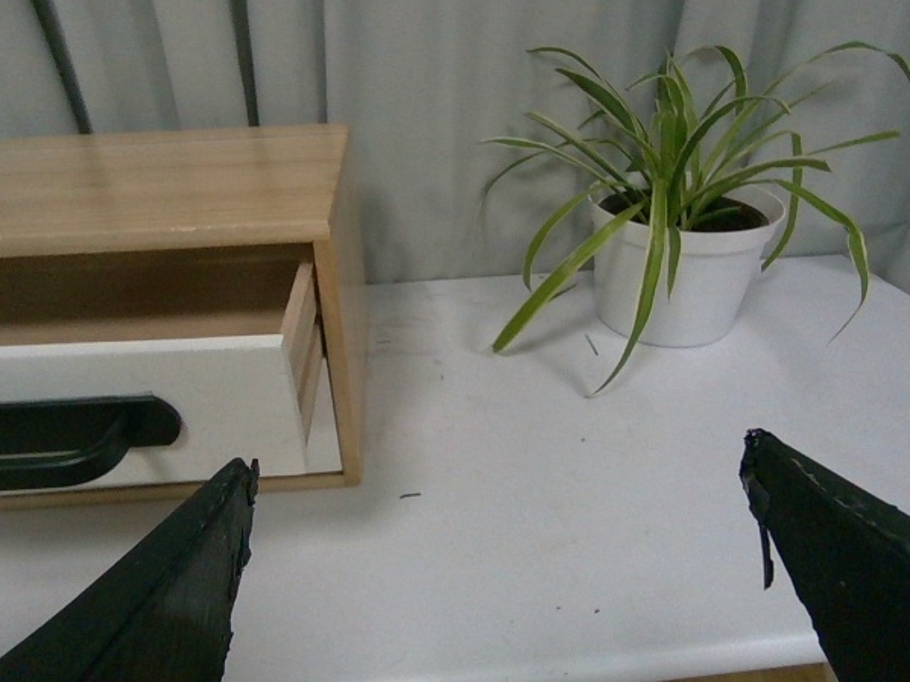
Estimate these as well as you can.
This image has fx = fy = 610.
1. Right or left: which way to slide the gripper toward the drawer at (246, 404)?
left
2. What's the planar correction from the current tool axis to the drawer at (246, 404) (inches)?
3.5 left / 3.9 down
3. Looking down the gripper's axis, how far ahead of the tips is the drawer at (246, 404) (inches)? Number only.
5.6
